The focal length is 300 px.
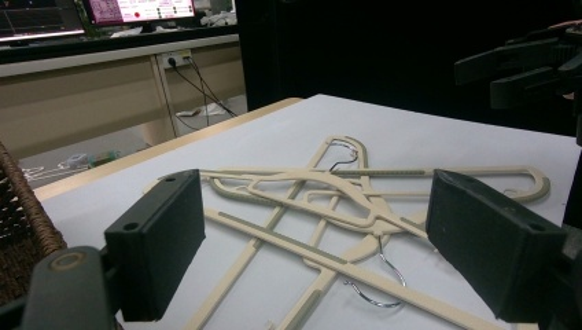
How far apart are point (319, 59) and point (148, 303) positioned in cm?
139.4

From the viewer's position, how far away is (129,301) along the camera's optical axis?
6.5 cm

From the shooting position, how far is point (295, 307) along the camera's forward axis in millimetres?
233

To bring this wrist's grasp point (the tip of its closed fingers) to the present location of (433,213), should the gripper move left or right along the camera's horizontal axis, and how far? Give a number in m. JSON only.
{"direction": "right", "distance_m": 0.038}

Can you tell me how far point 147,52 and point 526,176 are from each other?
165.3 centimetres

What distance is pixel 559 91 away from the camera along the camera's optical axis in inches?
9.14

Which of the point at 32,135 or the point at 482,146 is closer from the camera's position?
the point at 482,146

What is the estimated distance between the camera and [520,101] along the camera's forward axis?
0.238 metres

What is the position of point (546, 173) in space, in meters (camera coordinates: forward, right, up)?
(0.382, 0.331, -0.011)

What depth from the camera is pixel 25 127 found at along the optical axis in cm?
131.7

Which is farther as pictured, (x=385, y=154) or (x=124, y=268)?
(x=385, y=154)

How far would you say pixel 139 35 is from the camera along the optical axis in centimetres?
149.3

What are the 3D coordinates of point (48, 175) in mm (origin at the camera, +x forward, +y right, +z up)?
(1890, -1552, -65)

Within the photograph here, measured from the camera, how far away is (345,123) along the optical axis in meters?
0.577

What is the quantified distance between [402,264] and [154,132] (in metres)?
2.031

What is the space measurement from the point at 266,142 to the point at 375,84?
2.623ft

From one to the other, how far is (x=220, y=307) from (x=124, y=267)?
20.2 cm

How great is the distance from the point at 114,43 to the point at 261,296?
159.0cm

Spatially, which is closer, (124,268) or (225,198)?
(124,268)

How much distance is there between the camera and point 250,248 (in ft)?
0.963

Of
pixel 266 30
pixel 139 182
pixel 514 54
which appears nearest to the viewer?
pixel 514 54

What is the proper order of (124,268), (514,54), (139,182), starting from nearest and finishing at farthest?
(124,268) → (514,54) → (139,182)

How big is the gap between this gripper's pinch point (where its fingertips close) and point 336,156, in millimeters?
351

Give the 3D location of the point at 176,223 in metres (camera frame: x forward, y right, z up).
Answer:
(0.076, -0.029, -0.015)

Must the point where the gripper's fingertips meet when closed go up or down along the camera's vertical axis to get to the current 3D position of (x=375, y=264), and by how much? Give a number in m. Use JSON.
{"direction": "down", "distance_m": 0.083}

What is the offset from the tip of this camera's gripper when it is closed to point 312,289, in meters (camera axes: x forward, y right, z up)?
(0.132, 0.008, -0.095)

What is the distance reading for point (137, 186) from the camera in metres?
0.415
